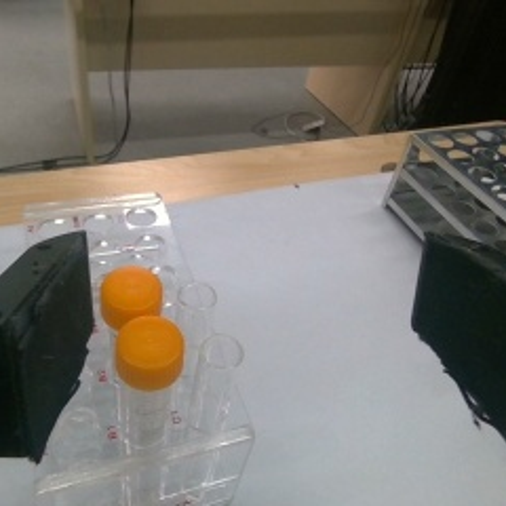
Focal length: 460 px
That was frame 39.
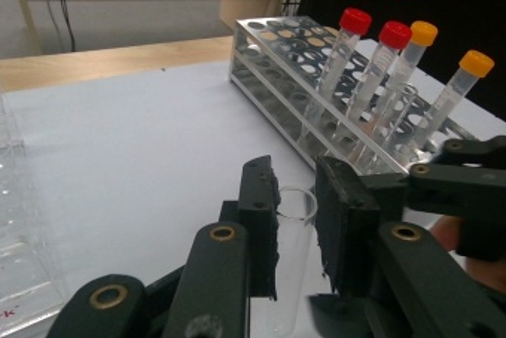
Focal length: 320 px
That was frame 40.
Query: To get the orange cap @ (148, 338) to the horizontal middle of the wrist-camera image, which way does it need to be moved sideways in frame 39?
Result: right
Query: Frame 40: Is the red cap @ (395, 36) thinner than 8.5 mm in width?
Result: nope
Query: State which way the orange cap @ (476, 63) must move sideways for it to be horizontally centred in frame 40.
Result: left
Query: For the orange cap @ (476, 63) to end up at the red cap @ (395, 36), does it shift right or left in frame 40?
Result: left
